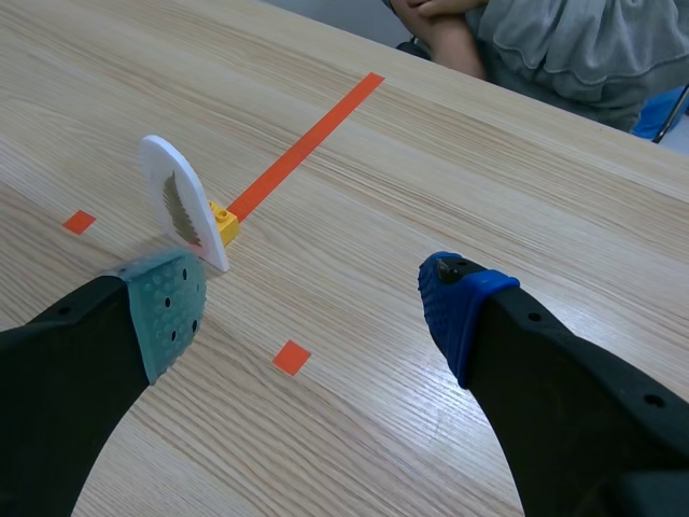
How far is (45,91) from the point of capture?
447 millimetres

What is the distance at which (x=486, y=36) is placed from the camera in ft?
2.033

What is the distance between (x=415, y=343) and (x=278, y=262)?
0.406ft

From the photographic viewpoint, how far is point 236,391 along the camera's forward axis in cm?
27.9

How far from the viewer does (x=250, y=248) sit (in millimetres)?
344

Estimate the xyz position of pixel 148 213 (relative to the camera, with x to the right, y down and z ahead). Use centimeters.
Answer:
(-17.4, -3.7, 35.9)

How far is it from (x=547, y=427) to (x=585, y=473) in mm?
11

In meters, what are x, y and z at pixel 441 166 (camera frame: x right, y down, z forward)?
(0.088, -0.087, 0.409)

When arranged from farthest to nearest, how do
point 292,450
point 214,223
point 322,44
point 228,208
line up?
point 322,44, point 228,208, point 214,223, point 292,450

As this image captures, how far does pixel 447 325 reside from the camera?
117 millimetres

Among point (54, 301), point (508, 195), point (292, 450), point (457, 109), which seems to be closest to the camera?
point (292, 450)

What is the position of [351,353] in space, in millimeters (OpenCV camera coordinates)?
(0, 69, 297)

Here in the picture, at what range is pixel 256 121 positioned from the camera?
0.434 m

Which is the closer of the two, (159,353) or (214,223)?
(159,353)

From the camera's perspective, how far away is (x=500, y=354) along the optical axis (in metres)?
0.097

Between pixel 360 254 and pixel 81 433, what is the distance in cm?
27.0

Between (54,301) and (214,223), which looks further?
(54,301)

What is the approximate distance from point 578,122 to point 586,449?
18.71 inches

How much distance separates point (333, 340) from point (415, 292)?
75 millimetres

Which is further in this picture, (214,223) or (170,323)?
(214,223)

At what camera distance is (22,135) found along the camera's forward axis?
406mm

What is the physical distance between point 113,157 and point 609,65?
57.8 cm

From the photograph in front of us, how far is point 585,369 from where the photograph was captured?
0.072 m
